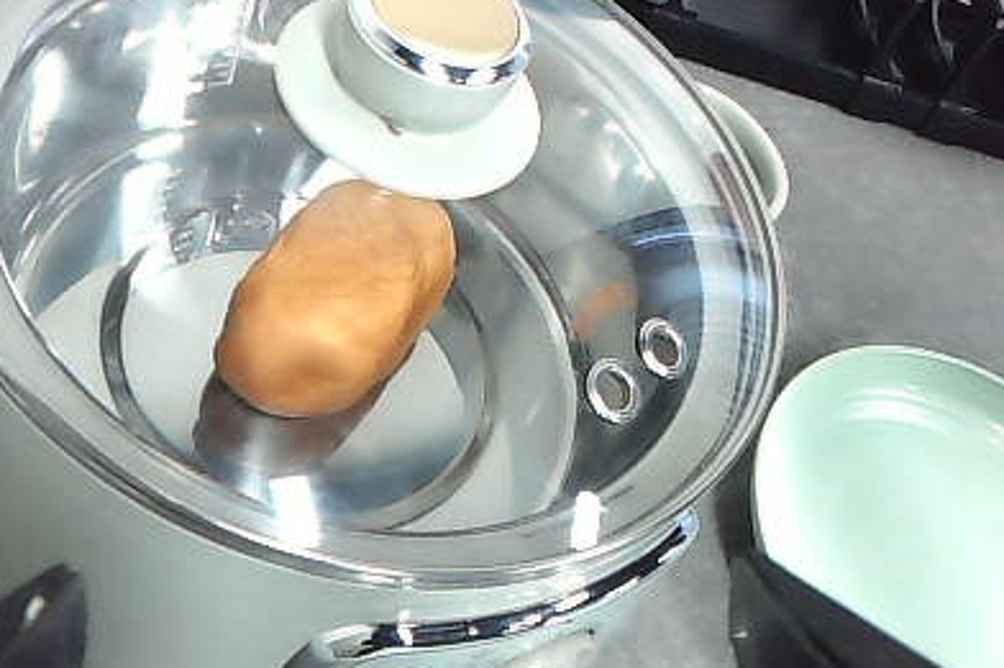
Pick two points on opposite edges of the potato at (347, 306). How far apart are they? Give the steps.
Real size ≈ 5.3 cm
Opposite edges: (272, 246), (406, 353)
Size in the image = √((406 - 272)² + (353 - 246)²) = 171 px
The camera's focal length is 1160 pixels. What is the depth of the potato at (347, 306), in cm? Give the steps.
Depth = focal length · real size / size in the image = 1160 · 5.3 / 171 = 36.0 cm
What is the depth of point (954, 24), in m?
0.688
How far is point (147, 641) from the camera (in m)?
0.289
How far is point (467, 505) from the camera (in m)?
0.396
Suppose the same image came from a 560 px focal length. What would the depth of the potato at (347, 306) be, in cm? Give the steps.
Depth = focal length · real size / size in the image = 560 · 5.3 / 171 = 17.4 cm
